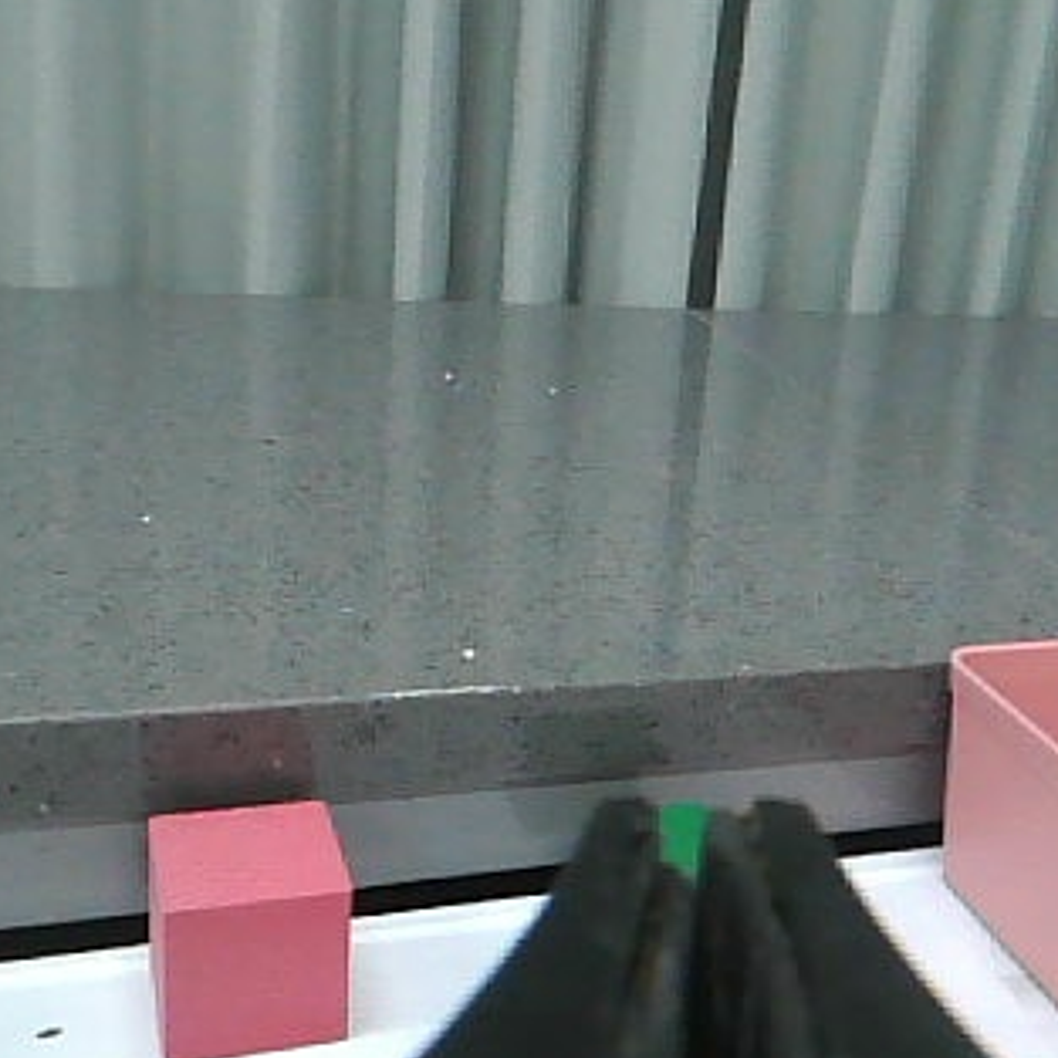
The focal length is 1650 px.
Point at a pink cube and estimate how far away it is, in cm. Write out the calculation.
Location: (248, 887)
Endpoints: (241, 807), (265, 1050)
Span in the image = sqrt((265 - 241)^2 + (1050 - 807)^2) = 244 px
Actual span: about 8.2 cm
Depth = focal length * actual span / span in the image = 1650 * 8.2 / 244 = 55.5 cm
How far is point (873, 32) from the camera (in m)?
1.249
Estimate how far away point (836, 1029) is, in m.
0.083
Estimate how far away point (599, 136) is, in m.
1.226
